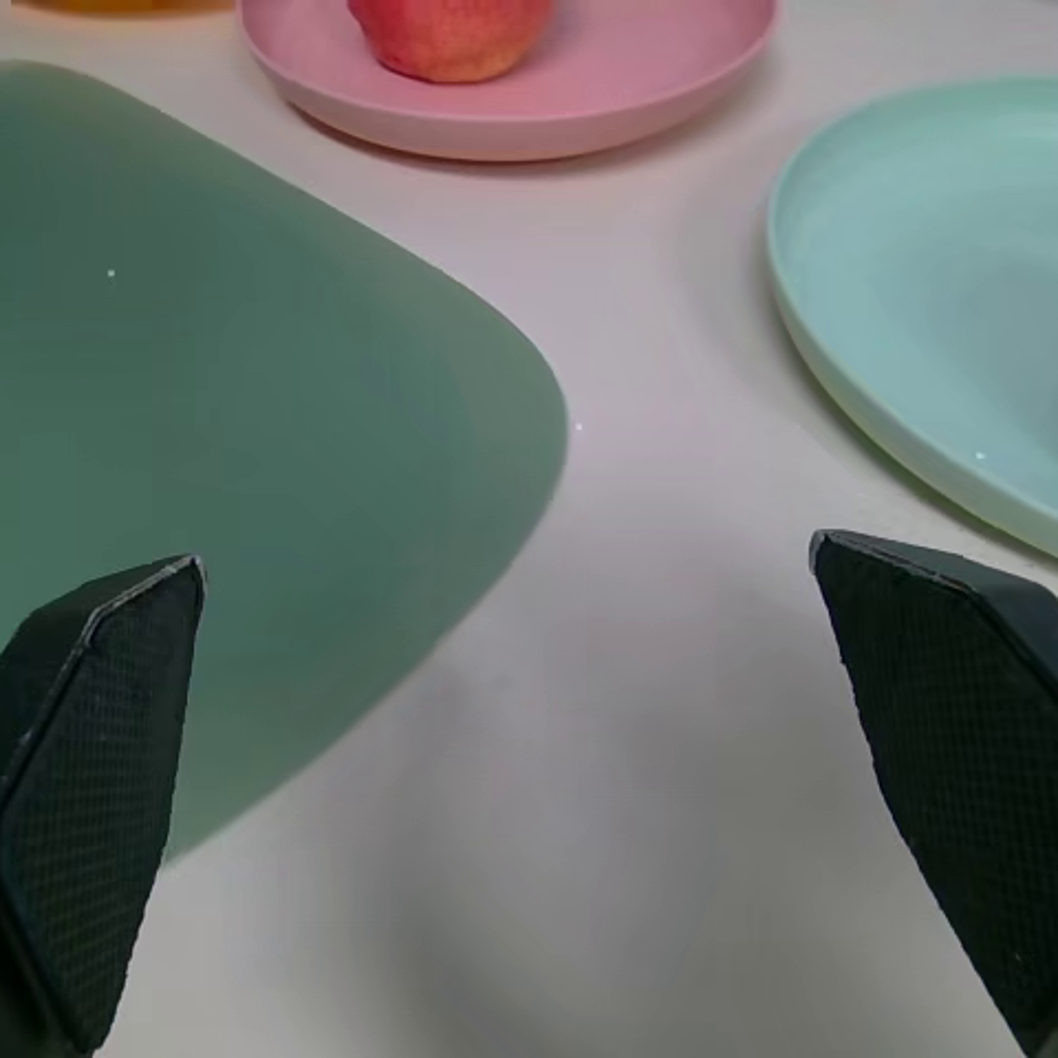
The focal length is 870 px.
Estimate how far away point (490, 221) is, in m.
0.269
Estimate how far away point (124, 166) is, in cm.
29.2
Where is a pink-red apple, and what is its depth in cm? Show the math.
Position in the image: (450, 42)
Endpoints: (369, 41), (536, 41)
Size in the image = 536 - 369 = 167 px
Physical size ≈ 6.0 cm
Depth = focal length × physical size / size in the image = 870 × 6.0 / 167 = 31.3 cm
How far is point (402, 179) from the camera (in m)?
0.285
